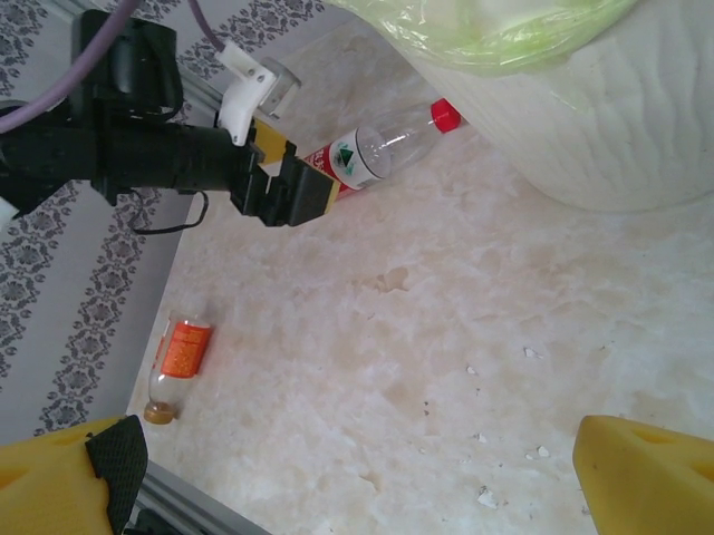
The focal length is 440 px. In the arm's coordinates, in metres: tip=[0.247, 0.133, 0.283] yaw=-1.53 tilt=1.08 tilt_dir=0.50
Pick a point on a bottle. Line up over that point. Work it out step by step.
Bottle: pixel (383, 147)
Spot straight below the gripper: (627, 468)
Offset right in the image ≈ -0.158 m
Offset up in the image ≈ 0.336 m
Image right, in the arm's axes = (cos(yaw), sin(yaw)) = (cos(-1.53), sin(-1.53)) = (0.041, -0.999)
Image up, in the arm's axes = (-sin(yaw), cos(yaw)) = (0.999, 0.041)
Move = offset right × image right + offset up × image up = -0.158 × (0.041, -0.999) + 0.336 × (0.999, 0.041) = (0.329, 0.172) m
Goal = tip + move = (0.247, 0.133) + (0.329, 0.172) = (0.576, 0.305) m
Distance to move = √(0.329² + 0.172²) = 0.371 m
Lined up before the move (within 0.02 m)? 0.371 ≥ 0.02, so no
